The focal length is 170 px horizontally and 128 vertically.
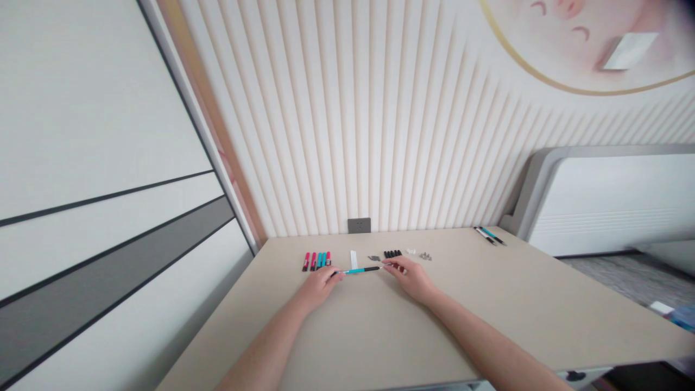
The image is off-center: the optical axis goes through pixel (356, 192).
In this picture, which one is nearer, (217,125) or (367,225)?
(217,125)

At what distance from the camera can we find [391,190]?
61.3cm

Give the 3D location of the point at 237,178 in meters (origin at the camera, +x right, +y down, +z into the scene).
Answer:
(-0.373, -0.057, 0.541)

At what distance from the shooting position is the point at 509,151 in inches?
22.84

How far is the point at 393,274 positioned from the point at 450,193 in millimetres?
439

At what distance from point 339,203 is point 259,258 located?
342mm

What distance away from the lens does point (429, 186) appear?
2.037ft

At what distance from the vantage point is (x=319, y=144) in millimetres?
508

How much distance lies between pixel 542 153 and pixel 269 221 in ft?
3.336

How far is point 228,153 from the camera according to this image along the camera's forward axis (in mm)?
496

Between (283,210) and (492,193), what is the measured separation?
791 mm

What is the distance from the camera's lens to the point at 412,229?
71.2cm

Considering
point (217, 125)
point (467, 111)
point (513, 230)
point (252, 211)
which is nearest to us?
point (217, 125)

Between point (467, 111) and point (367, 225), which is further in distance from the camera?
point (367, 225)

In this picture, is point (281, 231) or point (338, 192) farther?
point (281, 231)

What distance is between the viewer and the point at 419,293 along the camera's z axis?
0.361 m

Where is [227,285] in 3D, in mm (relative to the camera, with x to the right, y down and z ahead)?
(-379, 364, 506)

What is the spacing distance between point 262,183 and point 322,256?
0.367m

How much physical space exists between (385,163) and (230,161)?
46.8 cm

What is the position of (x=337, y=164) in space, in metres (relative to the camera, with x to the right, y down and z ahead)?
(-0.061, -0.116, 0.548)

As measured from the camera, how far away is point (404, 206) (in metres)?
0.655

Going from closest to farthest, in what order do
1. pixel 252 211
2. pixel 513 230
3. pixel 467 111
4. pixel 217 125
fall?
pixel 217 125 → pixel 467 111 → pixel 252 211 → pixel 513 230

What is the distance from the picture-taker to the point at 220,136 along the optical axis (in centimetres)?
47.1
